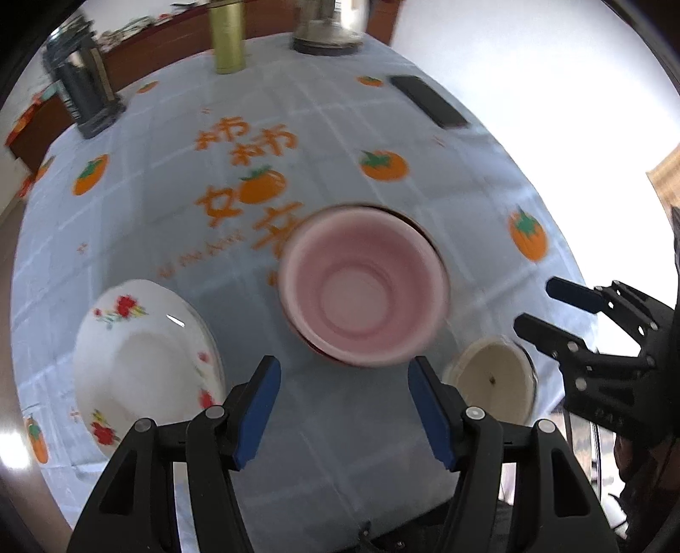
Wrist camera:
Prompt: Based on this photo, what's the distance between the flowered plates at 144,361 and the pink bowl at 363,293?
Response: Around 21.6 cm

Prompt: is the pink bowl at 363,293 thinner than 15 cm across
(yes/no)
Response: Yes

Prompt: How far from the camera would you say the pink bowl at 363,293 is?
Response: Around 23.0 cm

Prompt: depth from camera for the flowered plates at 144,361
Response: Around 18.4 cm

